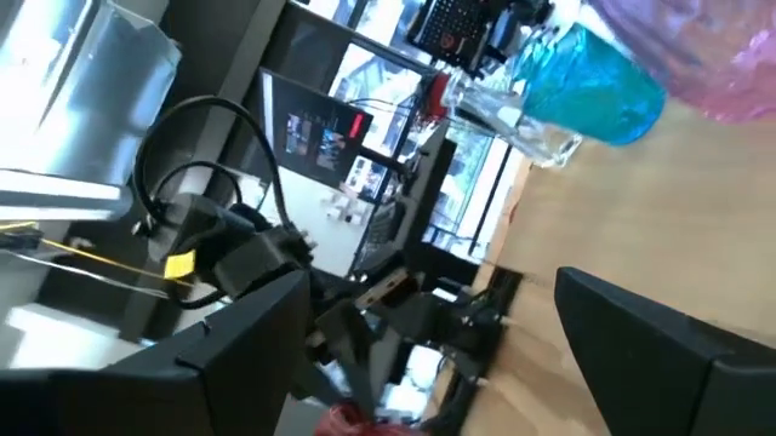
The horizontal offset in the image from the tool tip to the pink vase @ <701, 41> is 13.3 cm right.
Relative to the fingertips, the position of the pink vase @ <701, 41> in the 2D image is higher.
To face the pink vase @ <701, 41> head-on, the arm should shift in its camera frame up.
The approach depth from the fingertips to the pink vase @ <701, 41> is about 10.6 cm.
